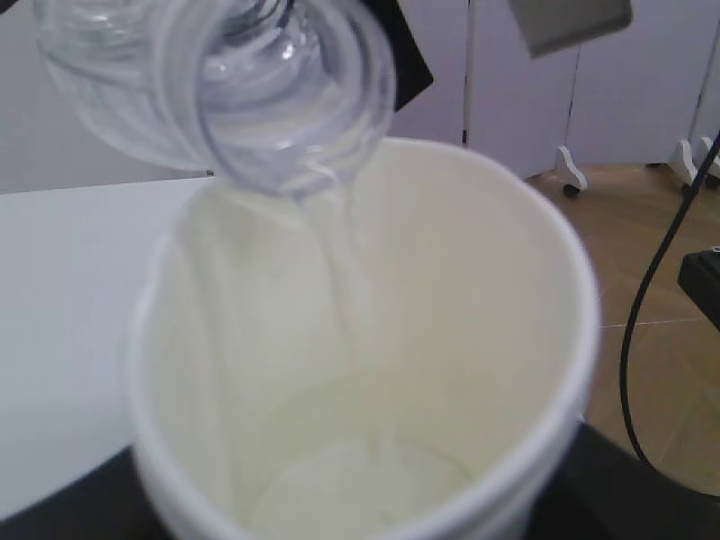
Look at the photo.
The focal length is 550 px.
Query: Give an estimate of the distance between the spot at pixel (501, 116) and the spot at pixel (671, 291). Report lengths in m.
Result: around 0.75 meters
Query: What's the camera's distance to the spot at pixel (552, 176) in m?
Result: around 2.14 meters
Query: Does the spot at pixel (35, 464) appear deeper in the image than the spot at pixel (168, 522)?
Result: yes
